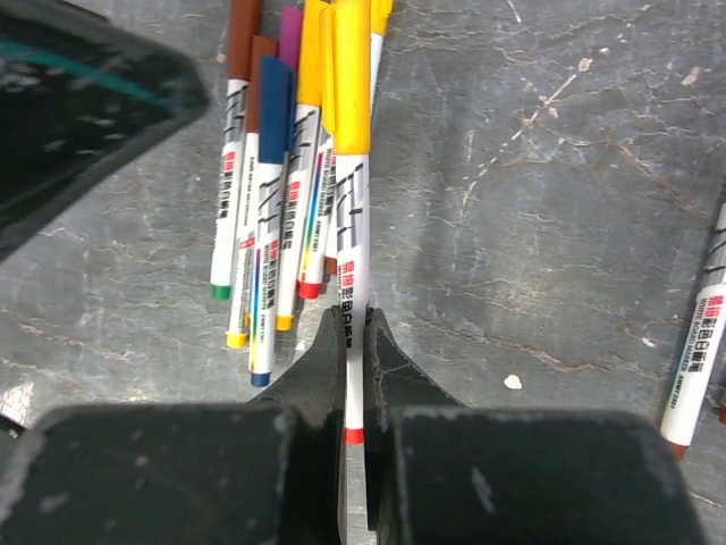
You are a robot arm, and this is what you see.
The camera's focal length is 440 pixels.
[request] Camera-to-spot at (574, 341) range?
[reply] 18.2cm
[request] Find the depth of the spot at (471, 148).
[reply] 18.1cm
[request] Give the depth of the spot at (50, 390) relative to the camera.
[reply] 25.6cm
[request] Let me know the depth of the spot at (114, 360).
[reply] 24.1cm
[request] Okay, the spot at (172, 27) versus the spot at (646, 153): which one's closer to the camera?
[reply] the spot at (646, 153)
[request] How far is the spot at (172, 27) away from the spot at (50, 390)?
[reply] 21.2cm
